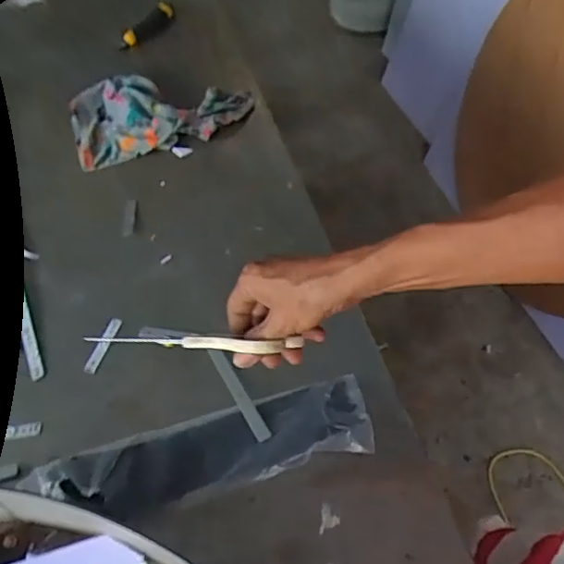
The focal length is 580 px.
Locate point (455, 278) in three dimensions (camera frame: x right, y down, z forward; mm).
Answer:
(132, -2, 442)

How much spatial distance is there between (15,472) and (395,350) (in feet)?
3.474

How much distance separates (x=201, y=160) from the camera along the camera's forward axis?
0.891 metres

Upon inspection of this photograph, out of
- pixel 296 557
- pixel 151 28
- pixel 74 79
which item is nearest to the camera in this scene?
pixel 296 557

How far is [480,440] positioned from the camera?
4.457 ft

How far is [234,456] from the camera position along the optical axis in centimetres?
58.4

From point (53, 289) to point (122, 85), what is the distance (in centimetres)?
41.2

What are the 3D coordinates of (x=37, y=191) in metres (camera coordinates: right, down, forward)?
(-0.343, -0.126, 0.816)

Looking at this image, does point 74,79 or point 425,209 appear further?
point 425,209

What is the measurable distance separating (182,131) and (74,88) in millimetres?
279

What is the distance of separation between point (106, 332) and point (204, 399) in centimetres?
15.8

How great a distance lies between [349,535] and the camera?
53.9 cm

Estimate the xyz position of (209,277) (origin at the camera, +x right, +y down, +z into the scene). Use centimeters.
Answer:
(-9.2, -0.5, 74.1)

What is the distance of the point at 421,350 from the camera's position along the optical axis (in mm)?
1495

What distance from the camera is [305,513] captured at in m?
0.554

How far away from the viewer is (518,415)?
139.1 centimetres

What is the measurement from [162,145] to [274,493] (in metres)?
0.566

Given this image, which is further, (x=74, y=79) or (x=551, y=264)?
(x=74, y=79)

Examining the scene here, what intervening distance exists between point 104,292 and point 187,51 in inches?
20.08

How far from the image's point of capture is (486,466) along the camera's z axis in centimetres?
132.7

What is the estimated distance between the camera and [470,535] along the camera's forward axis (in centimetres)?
121.2

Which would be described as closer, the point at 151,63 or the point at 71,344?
the point at 71,344

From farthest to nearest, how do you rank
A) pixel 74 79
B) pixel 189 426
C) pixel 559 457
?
pixel 559 457
pixel 74 79
pixel 189 426
